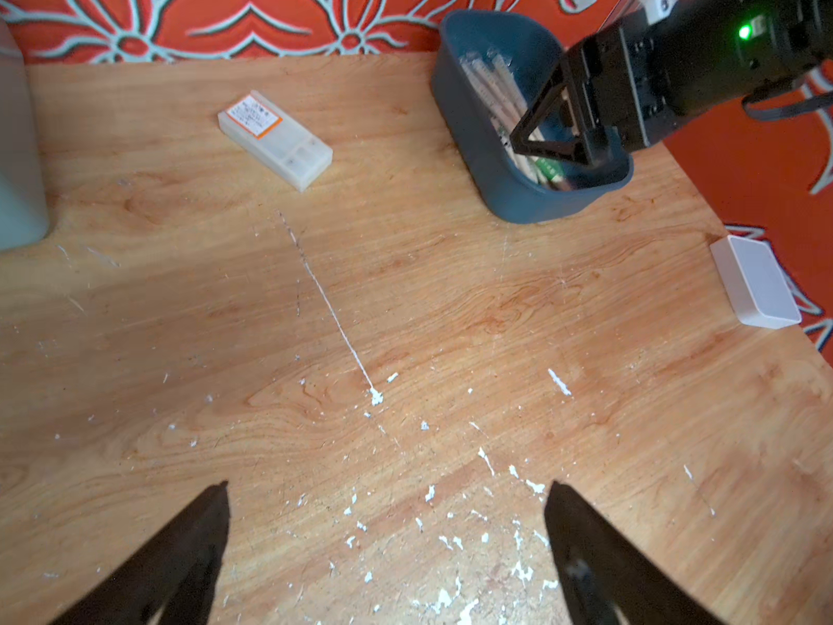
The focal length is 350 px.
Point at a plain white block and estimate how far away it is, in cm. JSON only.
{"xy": [755, 280], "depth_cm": 41.8}
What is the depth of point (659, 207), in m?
0.456
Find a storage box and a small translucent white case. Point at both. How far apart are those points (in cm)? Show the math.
Storage box: at (528, 200), depth ~ 33.5 cm
Small translucent white case: at (274, 138), depth ~ 32.1 cm
Gap across the image ~ 24.4 cm
Depth gap = 33.5 - 32.1 = 1.4 cm
Distance = sqrt(gap across the image**2 + depth gap**2) = sqrt(24.4**2 + 1.4**2) = 24.4 cm
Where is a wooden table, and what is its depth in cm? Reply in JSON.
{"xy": [150, 336], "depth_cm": 25.1}
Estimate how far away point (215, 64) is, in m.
0.358
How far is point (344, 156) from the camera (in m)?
0.356
